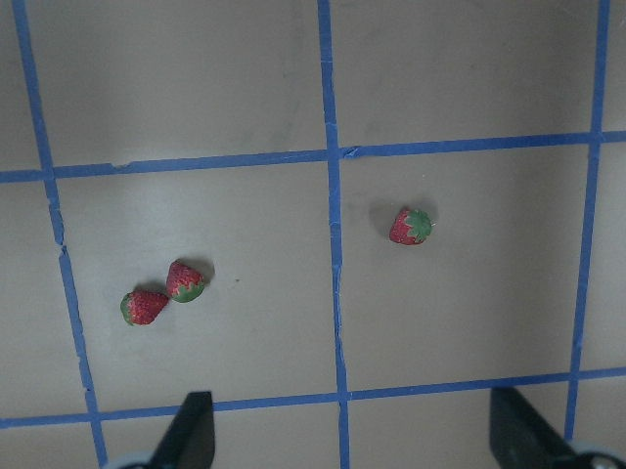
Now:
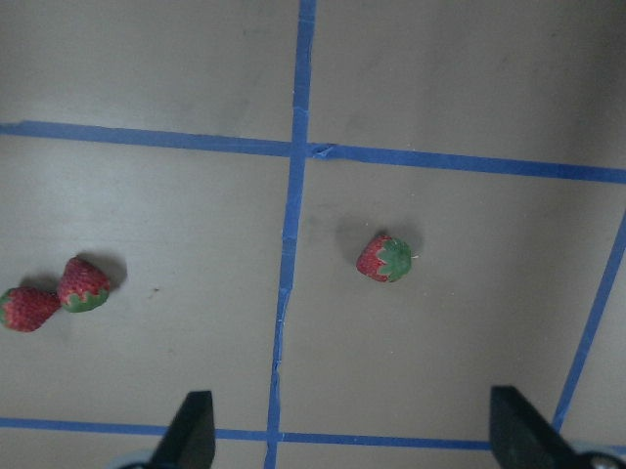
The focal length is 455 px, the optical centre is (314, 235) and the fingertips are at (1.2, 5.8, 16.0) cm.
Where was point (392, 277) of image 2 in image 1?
[419, 238]
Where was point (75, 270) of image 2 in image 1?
[178, 268]
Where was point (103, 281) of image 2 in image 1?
[199, 276]
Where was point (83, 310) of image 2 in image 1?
[187, 300]
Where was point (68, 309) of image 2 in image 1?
[177, 299]
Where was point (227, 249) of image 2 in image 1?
[288, 239]
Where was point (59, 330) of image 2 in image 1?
[169, 321]
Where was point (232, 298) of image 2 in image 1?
[296, 279]
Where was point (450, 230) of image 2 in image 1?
[456, 198]
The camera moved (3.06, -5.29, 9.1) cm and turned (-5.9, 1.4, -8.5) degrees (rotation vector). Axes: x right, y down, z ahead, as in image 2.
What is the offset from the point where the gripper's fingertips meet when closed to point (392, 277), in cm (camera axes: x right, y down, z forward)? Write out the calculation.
Same point in image 1: (419, 238)
Lens distortion: small
Corrected for the turn = (419, 238) rotated by (5.9, -1.4, 8.5) degrees = (410, 206)
Shift in y = 206 - 277 = -71 px
Pixels from centre = 206 - 235 = -29 px
Depth = (focal length * move down - pixels from centre * move ahead) / shift = (455 * (-5.29) - (-29) * 9.1) / (-71) = (-2406.95 - (-263.9)) / (-71) = -2143.05 / (-71) = 30.2 cm
Right of the camera = (x - centre x) * depth / focal length = (392 - 314) * 30.2 / 455 = 5.2 cm
Down from the camera = (y - centre y) * depth / focal length = (277 - 235) * 30.2 / 455 = 2.8 cm
Offset = (right, down, depth) - fingertips = (5.2, 2.8, 30.2) - (1.2, 5.8, 16.0) = (4.0, -3.0, 14.2) cm
Is that point where the fingertips would close? no
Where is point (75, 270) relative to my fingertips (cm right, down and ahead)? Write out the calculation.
Same point in image 1: (178, 268)
Lens distortion: small
Corrected for the turn = (178, 268) rotated by (5.9, -1.4, 8.5) degrees = (166, 200)
Shift in x = 166 - 75 = 91 px
Pixels from centre = 166 - 314 = -148 px
Depth = (focal length * move right - pixels from centre * move ahead) / shift = (455 * 3.06 - (-148) * 9.1) / 91 = (1392.3 - (-1346.8)) / 91 = 2739.1 / 91 = 30.1 cm
Right of the camera = (x - centre x) * depth / focal length = (75 - 314) * 30.1 / 455 = -15.8 cm
Down from the camera = (y - centre y) * depth / focal length = (270 - 235) * 30.1 / 455 = 2.3 cm
Offset = (right, down, depth) - fingertips = (-15.8, 2.3, 30.1) - (1.2, 5.8, 16.0) = (-17.0, -3.5, 14.1) cm
Is that point where the fingertips would close? no
